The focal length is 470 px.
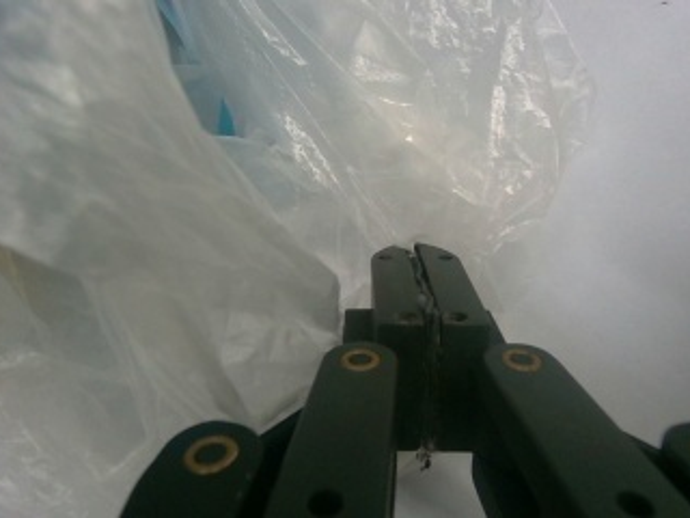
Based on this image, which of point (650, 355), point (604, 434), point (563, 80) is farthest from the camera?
point (563, 80)

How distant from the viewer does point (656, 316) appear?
0.356 feet

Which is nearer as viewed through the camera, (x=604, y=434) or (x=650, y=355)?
(x=604, y=434)

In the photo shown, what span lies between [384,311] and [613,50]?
5.45 inches

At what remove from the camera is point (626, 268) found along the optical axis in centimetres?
11.5

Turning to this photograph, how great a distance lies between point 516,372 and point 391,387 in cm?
1.9

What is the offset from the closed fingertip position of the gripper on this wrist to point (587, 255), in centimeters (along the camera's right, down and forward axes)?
(4.7, -0.7, 0.6)

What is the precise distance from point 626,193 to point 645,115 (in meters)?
0.033

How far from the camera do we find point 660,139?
0.135 meters

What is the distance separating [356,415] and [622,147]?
121 mm

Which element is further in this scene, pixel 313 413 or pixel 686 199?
pixel 686 199

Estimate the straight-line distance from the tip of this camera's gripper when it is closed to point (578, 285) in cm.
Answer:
4.3

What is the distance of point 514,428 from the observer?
0.060 m

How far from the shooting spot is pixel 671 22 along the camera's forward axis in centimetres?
16.1

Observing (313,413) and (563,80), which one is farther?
(563,80)

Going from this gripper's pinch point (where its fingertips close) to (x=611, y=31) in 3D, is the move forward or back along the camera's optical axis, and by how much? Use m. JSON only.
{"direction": "forward", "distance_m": 0.049}

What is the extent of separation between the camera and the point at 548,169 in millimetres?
122

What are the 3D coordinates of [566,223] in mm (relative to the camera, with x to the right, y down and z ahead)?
(60, -10, 123)

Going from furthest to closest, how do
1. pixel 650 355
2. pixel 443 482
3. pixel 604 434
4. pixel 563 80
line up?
pixel 563 80, pixel 650 355, pixel 443 482, pixel 604 434

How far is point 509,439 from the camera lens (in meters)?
0.060

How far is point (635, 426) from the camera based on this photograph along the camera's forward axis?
0.097 meters

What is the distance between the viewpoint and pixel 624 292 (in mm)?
112

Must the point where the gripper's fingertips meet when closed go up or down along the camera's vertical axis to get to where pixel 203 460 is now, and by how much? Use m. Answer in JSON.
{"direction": "down", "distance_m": 0.018}

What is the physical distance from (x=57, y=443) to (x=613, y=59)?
0.187 meters

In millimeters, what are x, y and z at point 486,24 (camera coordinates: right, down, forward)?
(51, -84, 165)

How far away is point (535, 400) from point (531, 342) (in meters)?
0.050

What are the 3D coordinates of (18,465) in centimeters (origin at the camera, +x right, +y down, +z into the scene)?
(-5.6, 3.5, 8.3)
